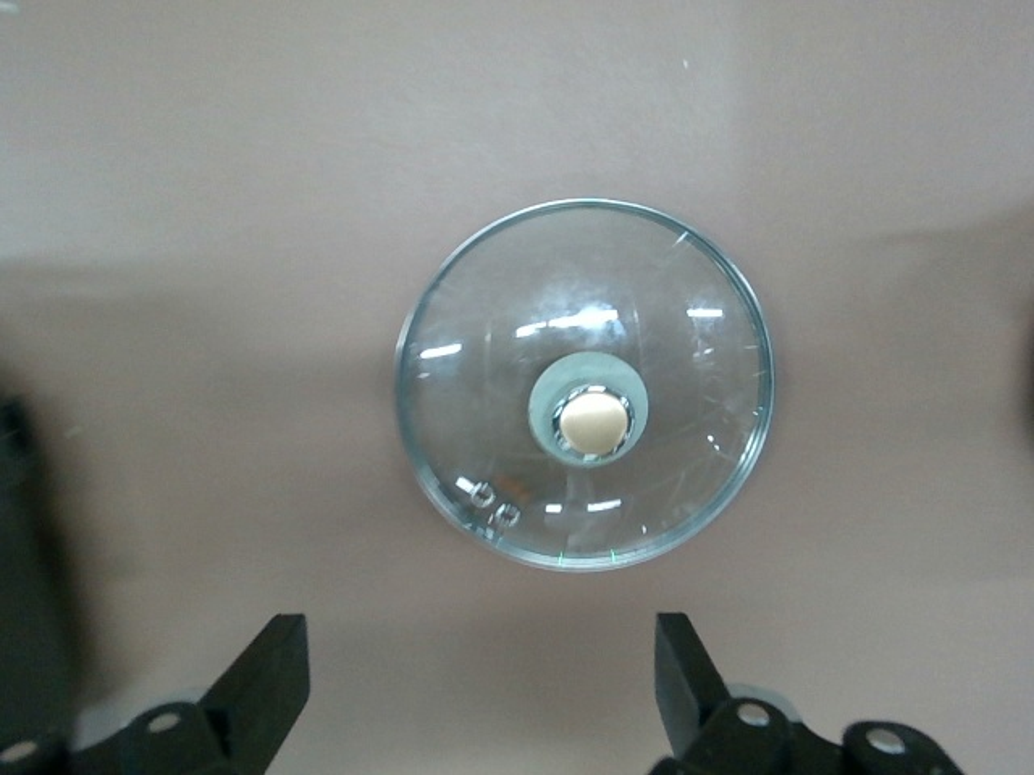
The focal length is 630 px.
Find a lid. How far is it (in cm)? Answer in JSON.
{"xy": [584, 380], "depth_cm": 36.2}
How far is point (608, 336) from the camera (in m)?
0.391
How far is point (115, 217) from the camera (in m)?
0.373
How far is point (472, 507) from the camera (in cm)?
41.5
